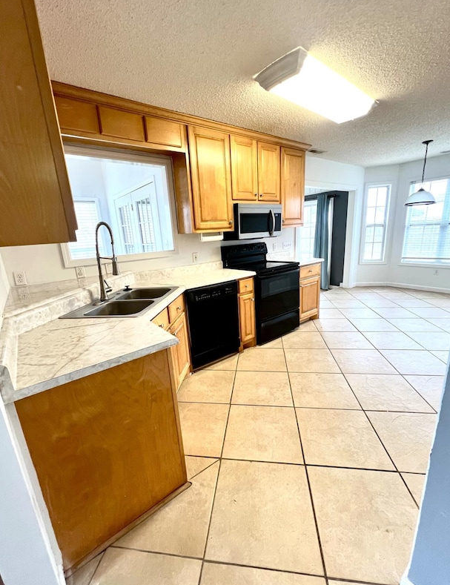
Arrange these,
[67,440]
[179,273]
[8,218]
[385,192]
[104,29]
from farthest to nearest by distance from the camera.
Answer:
[385,192], [179,273], [104,29], [67,440], [8,218]

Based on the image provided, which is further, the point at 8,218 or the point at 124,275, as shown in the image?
the point at 124,275

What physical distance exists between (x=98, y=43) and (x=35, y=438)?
6.49ft

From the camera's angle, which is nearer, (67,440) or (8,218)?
(8,218)

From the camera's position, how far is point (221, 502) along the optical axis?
49.1 inches

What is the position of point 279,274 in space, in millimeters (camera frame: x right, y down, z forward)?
(672, -224, 2881)

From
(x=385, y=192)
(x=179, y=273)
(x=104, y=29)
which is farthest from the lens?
(x=385, y=192)

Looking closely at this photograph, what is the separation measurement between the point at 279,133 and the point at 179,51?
1.69 metres

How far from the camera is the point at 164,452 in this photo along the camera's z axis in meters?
1.20

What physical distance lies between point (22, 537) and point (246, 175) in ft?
10.1

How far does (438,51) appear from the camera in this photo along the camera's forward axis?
1528 mm

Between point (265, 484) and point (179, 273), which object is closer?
point (265, 484)

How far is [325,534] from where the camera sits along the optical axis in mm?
1094

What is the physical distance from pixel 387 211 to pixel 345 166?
4.66ft

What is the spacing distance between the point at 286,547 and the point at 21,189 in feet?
5.63

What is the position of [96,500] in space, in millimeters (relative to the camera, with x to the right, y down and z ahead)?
(-547, 881, 1022)

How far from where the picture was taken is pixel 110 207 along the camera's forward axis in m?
4.48

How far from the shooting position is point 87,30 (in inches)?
47.8

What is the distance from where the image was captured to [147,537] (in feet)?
3.67

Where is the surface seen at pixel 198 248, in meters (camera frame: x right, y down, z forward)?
(-0.32, -0.54, 2.87)

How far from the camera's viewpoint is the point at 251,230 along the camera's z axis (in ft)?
9.45

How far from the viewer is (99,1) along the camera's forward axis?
1059mm

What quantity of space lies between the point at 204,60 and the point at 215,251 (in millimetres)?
1815
